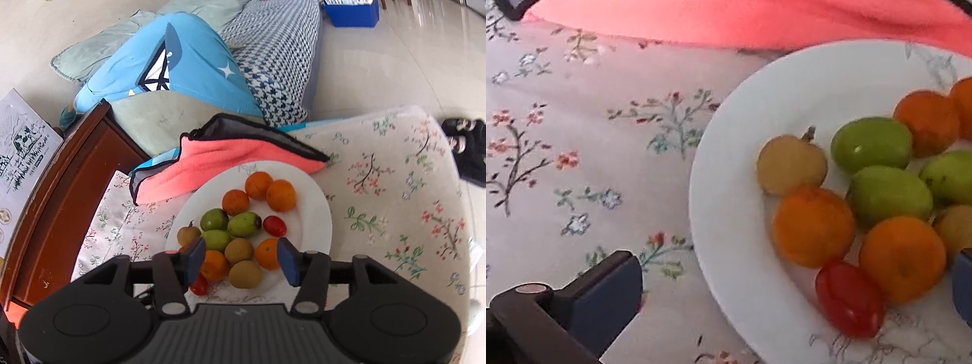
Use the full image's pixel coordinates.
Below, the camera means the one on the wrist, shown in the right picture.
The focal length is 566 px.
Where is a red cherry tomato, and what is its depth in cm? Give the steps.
Position in the image: (850, 299)
Endpoints: (819, 270), (879, 329)
Size in the image = √((879 − 819)² + (329 − 270)²) = 84 px
Actual size ≈ 3.1 cm
Distance from the camera = focal length × actual size / size in the image = 566 × 3.1 / 84 = 20.9 cm
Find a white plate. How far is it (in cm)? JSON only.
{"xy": [737, 121], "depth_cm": 25.4}
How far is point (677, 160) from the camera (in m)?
0.25
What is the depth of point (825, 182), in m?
0.25
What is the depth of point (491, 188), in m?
0.22
